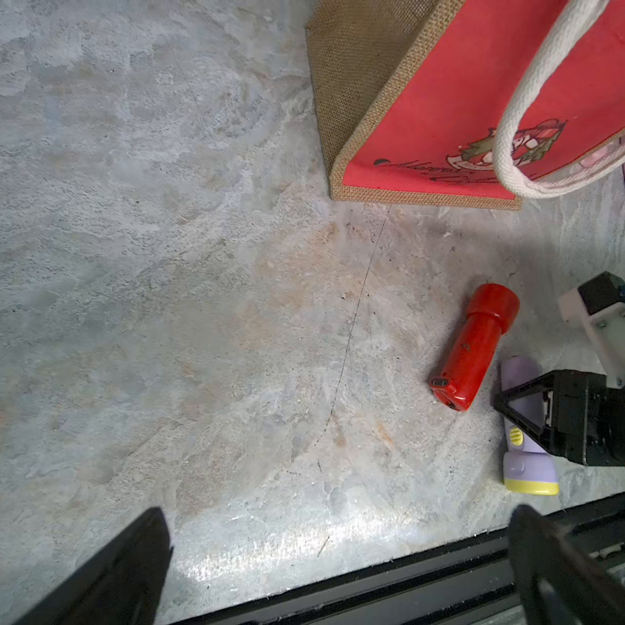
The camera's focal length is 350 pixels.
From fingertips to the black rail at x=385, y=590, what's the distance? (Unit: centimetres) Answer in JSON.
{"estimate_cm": 25.9}

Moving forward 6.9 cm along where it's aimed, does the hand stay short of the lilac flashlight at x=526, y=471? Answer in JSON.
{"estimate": true}

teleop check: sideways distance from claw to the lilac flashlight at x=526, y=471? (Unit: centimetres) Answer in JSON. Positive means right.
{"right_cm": 17.4}

